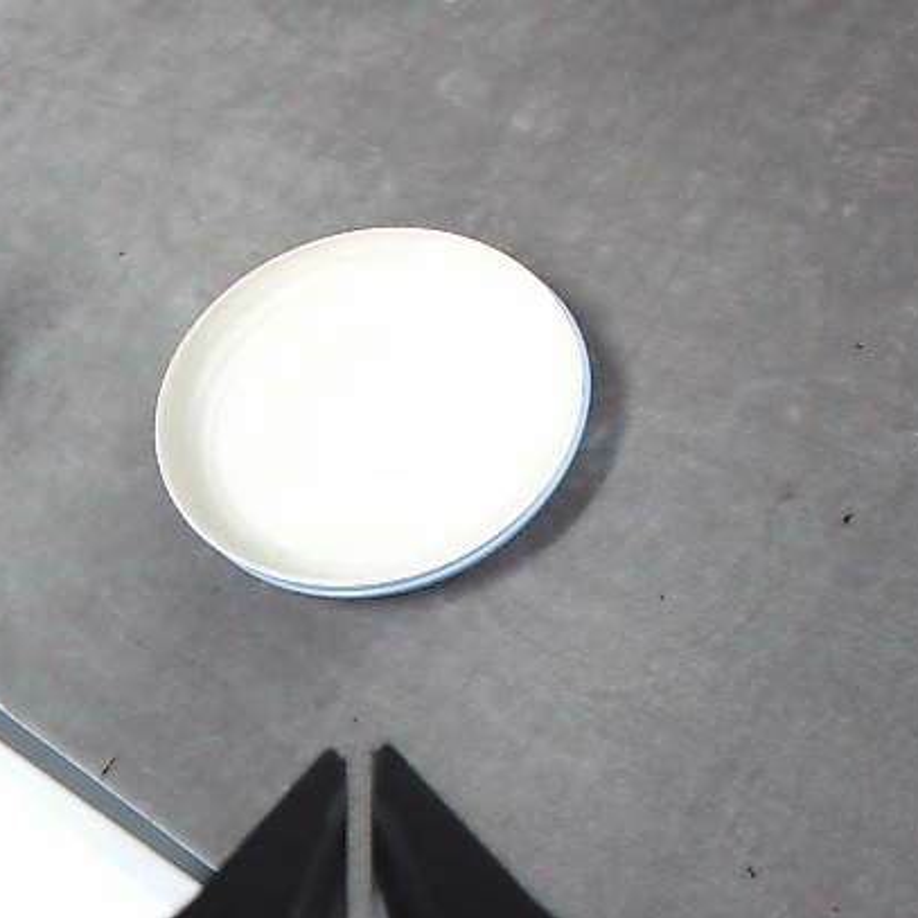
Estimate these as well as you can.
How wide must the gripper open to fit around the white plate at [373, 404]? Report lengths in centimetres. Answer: 19.6
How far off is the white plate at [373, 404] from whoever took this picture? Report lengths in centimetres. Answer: 49.6
